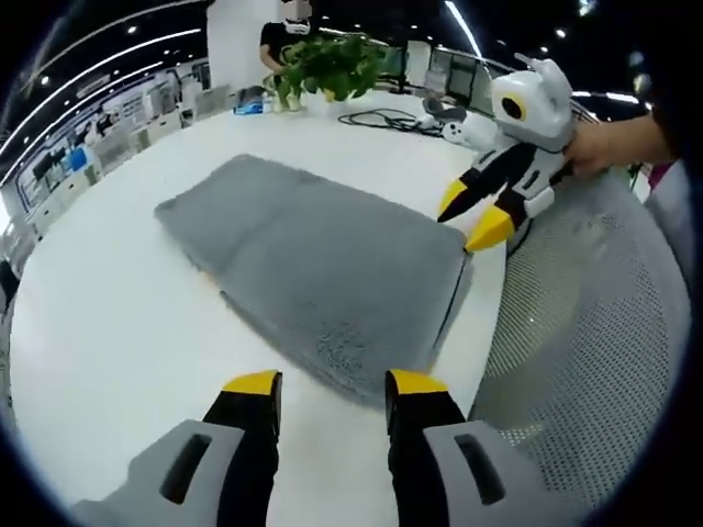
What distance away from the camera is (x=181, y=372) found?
134 mm

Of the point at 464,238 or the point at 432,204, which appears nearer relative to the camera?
the point at 464,238

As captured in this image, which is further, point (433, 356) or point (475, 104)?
point (475, 104)

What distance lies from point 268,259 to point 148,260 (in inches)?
6.67

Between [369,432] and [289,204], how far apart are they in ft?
0.751

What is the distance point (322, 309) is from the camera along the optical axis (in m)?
0.166

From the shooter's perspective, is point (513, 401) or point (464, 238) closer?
point (513, 401)

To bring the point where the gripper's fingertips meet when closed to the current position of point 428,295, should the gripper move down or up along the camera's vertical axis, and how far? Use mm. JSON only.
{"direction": "up", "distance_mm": 28}

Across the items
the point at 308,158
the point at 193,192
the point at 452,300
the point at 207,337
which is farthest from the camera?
the point at 308,158

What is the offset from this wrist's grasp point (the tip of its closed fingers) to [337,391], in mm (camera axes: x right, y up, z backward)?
(-2, -30, -12)

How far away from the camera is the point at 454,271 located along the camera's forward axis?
0.610 feet

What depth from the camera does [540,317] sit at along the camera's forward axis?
14.2cm

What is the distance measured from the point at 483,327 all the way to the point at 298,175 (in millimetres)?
280

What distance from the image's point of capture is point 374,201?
25.3 centimetres

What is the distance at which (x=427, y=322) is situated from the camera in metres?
0.159

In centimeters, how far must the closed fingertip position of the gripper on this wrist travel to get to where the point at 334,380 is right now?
2.8

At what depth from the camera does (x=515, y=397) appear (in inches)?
4.47

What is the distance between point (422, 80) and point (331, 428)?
6799mm

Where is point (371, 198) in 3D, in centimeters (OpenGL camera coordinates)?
(3.2, 7.8, -25.7)

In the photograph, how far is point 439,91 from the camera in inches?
170.56

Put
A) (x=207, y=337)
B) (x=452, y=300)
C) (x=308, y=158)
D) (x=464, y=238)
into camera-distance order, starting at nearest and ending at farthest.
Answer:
1. (x=207, y=337)
2. (x=452, y=300)
3. (x=464, y=238)
4. (x=308, y=158)

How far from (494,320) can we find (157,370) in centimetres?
29.1

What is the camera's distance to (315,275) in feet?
0.608

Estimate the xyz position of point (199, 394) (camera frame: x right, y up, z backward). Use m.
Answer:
(-0.104, -0.092, -0.125)

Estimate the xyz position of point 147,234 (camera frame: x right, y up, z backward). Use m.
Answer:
(-0.277, 0.046, -0.239)

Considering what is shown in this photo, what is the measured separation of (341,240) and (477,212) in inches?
8.14

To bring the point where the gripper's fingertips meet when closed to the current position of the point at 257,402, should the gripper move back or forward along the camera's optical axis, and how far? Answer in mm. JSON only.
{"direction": "back", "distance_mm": 55}
